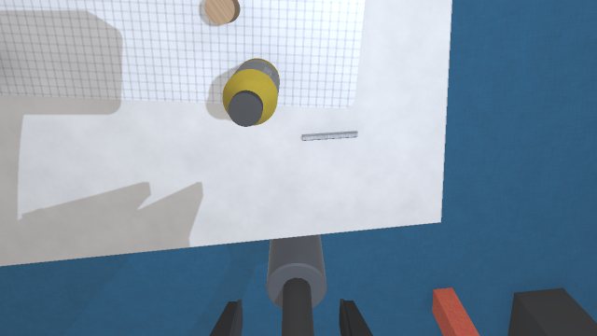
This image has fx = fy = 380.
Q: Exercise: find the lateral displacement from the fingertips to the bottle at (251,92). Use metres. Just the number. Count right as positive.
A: -0.034
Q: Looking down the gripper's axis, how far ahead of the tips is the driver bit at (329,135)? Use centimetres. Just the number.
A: 36.4
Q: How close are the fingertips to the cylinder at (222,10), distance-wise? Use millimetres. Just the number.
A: 342
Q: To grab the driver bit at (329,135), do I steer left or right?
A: right
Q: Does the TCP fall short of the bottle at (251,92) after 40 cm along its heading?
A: nope
